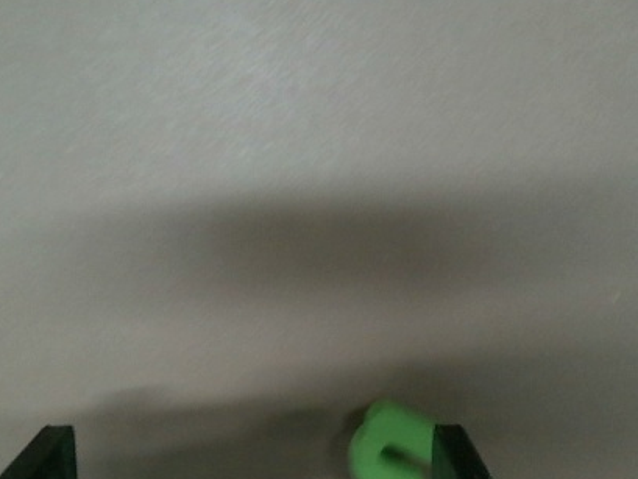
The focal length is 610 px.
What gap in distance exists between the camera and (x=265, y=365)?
18.1cm

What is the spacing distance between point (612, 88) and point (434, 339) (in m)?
0.088

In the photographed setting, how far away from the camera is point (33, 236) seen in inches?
6.82

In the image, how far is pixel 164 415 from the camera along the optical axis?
182mm

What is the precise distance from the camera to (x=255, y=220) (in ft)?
0.574

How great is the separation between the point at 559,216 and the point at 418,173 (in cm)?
4.3

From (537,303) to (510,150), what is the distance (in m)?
0.046

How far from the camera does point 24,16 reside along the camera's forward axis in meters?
0.164

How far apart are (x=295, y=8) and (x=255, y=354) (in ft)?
0.330

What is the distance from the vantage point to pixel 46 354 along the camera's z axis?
0.178 m

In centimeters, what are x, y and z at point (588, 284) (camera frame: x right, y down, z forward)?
(7.9, 1.3, 18.1)

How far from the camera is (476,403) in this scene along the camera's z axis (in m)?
0.185

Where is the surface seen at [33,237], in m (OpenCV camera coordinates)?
(-0.084, 0.000, 0.173)

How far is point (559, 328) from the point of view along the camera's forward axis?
18.3 cm

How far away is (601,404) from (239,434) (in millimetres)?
109

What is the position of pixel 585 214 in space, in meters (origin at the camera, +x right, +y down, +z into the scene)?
(0.077, -0.007, 0.178)

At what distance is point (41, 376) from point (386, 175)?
0.119 metres

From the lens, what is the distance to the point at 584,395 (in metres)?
0.186
